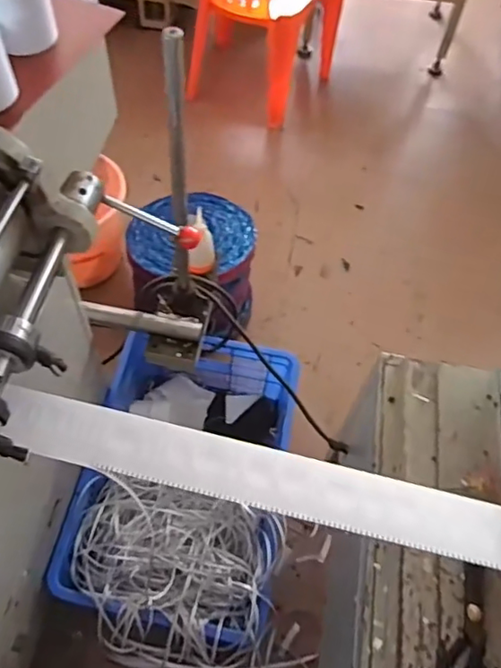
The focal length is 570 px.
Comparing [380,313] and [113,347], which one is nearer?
[113,347]

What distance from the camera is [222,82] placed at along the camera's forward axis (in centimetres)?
210.1

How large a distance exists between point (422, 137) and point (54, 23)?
5.715 feet

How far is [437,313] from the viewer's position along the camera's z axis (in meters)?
1.682

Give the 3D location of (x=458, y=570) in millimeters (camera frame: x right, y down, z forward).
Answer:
(250, 282, 740)

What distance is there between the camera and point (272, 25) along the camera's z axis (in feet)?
5.918

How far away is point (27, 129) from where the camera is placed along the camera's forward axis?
2.088 ft

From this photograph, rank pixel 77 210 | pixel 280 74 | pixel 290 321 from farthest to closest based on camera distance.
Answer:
pixel 280 74 → pixel 290 321 → pixel 77 210

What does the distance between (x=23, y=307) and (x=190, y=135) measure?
5.279 ft

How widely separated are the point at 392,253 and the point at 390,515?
1.255 m

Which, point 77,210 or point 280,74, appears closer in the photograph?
point 77,210

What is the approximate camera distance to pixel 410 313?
5.561ft

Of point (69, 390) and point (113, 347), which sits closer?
point (69, 390)

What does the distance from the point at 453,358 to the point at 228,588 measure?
2.763 feet

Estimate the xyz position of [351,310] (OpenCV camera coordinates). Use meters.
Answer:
(0.292, -0.081, 1.698)

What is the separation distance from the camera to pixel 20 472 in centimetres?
84.7

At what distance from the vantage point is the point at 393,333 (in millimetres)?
1658

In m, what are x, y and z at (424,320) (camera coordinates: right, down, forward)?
(0.494, -0.051, 1.675)

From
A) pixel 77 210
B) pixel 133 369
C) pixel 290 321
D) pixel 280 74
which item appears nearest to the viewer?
pixel 77 210

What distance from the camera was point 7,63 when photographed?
1.966 ft

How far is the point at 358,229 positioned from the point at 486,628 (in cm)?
132.9

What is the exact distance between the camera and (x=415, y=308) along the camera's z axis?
5.587 feet

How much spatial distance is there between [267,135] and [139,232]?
842 millimetres
